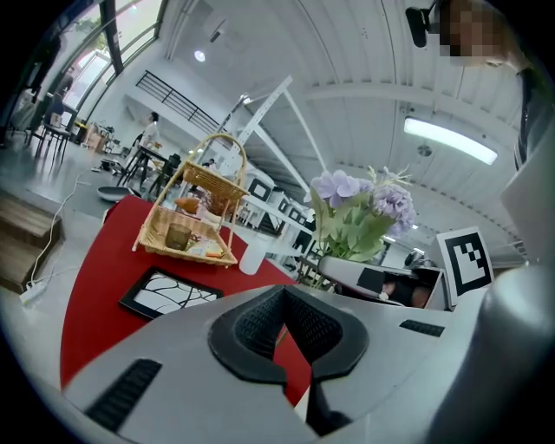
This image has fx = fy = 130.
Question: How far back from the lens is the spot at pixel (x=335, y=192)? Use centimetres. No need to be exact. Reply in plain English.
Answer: The spot at pixel (x=335, y=192) appears at a camera distance of 15cm.

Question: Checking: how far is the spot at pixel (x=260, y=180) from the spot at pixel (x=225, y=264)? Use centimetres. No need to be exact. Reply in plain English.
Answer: The vector from the spot at pixel (x=260, y=180) to the spot at pixel (x=225, y=264) has a length of 93cm.

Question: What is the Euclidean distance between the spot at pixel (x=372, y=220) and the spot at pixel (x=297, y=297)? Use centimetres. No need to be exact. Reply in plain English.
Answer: The distance of the spot at pixel (x=372, y=220) from the spot at pixel (x=297, y=297) is about 12cm.

